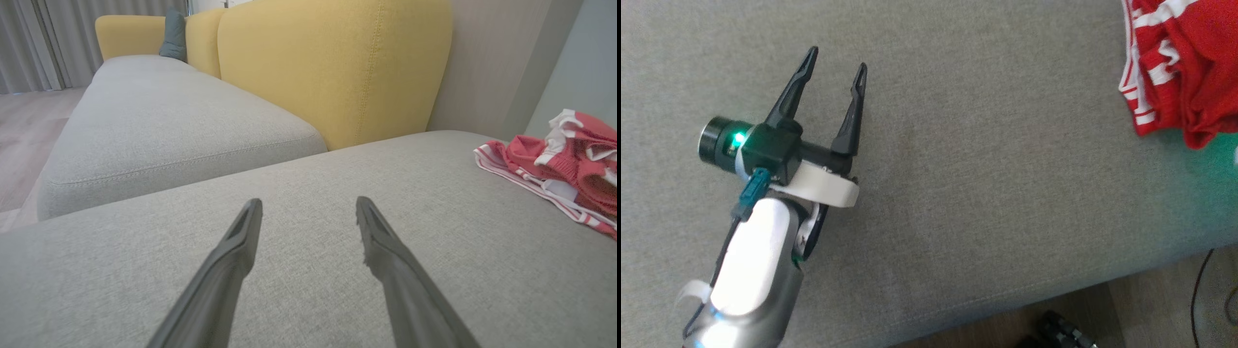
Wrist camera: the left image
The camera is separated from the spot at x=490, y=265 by 0.179 m.
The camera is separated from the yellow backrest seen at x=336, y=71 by 0.576 m.
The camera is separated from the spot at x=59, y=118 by 1.643 m.
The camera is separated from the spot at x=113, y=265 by 0.165 m.
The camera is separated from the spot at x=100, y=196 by 0.354 m.
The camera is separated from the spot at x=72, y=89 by 2.482 m.
